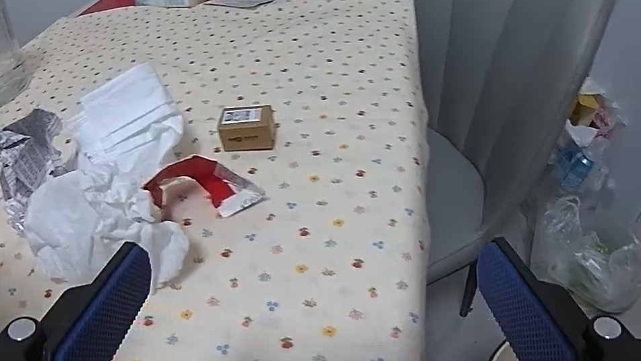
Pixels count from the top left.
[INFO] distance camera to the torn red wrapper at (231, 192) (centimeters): 32.0
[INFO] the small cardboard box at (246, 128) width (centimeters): 5.1
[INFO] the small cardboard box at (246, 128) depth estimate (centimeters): 35.8
